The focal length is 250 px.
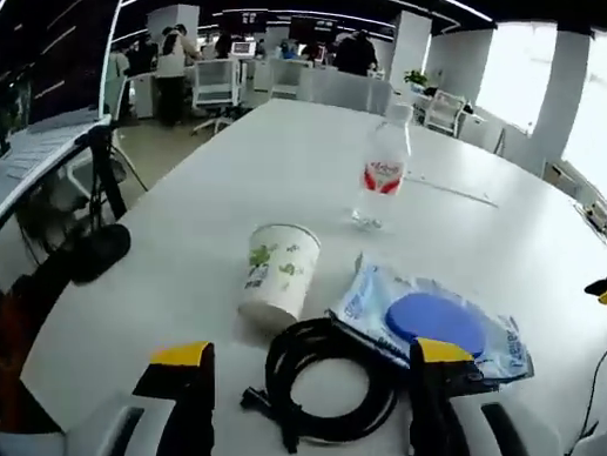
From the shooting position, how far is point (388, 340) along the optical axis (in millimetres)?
179

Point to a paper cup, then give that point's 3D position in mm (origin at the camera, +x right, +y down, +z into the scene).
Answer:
(280,274), at (-19, 37, 195)

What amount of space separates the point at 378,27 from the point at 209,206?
6.087 m

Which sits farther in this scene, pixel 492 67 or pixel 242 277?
pixel 492 67

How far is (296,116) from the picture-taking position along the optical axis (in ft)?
2.467

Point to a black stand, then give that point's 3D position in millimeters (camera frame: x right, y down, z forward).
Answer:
(107,243), at (-246, 18, 239)

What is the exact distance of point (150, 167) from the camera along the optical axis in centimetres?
187.6

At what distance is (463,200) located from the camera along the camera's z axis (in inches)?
18.27

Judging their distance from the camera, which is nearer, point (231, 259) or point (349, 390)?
point (349, 390)

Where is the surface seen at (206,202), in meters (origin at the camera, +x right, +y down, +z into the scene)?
(-0.147, -0.038, 0.353)

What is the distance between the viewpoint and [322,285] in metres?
0.263

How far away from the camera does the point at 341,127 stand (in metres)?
0.714

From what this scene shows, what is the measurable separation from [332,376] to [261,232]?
0.146m

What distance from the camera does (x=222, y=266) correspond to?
266mm

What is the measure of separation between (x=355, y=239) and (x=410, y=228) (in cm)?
10.2

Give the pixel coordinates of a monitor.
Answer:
(12, 167)

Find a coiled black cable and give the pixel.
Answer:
(329, 380)

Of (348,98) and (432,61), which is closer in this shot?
(348,98)

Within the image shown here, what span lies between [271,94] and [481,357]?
2750 millimetres

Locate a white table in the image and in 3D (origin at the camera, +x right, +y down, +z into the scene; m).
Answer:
(224,167), at (-0.149, -0.114, 0.443)

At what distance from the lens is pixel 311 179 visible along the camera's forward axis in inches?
17.23

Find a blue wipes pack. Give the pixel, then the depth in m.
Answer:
[434,326], 0.194 m

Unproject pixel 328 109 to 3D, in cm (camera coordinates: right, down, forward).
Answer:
(9.3, -46.2, 89.2)
